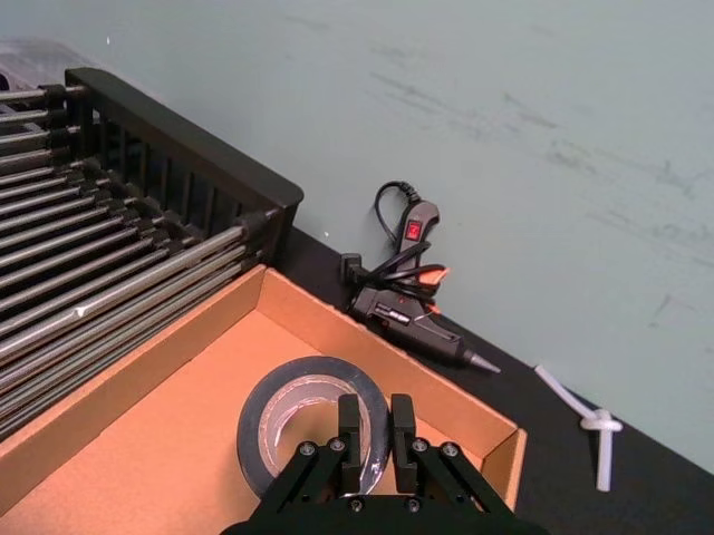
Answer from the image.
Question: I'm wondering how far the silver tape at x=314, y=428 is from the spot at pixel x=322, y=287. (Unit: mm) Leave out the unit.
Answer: 136

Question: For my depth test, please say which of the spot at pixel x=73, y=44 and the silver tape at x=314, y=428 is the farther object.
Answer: spot at pixel x=73, y=44

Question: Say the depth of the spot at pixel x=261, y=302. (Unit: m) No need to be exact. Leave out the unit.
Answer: 0.31

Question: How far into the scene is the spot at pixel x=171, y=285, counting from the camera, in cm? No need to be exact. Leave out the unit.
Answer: 23

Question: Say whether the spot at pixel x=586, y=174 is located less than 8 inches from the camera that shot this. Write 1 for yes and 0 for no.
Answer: 0

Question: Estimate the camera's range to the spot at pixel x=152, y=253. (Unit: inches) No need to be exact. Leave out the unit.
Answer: 13

